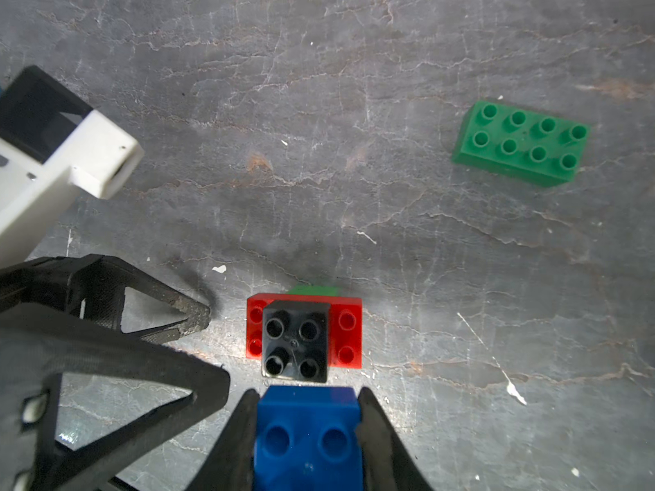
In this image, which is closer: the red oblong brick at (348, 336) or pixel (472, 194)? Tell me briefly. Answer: The red oblong brick at (348, 336).
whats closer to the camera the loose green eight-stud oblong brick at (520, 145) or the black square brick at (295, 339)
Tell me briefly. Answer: The black square brick is nearer.
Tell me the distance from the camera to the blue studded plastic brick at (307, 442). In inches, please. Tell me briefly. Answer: Roughly 3.0 in.
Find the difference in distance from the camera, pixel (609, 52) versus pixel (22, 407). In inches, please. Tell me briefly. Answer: Looks like 4.5 in.
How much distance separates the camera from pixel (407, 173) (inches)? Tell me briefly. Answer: The depth is 7.8 in.
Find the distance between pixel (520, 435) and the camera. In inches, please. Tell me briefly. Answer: The camera is 7.5 in from pixel (520, 435).
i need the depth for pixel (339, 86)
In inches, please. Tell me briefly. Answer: Looks like 8.0 in.
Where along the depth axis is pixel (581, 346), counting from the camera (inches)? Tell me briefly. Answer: The camera is 7.4 in from pixel (581, 346).
